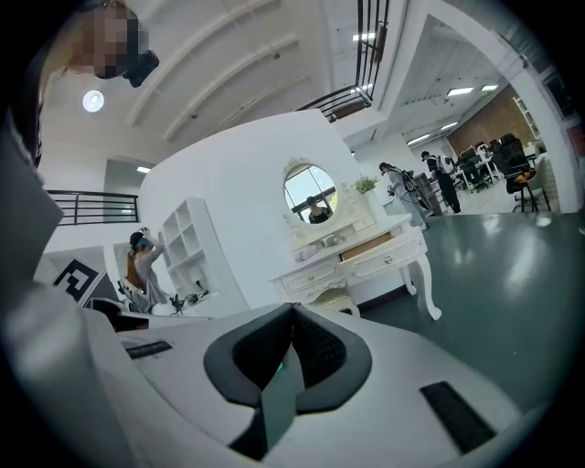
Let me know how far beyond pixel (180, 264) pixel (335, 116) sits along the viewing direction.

Around 1.06 meters.

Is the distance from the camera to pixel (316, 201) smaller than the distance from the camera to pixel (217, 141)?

Yep.

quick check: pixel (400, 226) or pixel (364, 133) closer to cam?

Pixel (400, 226).

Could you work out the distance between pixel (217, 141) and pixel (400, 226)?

Around 2.09 meters.

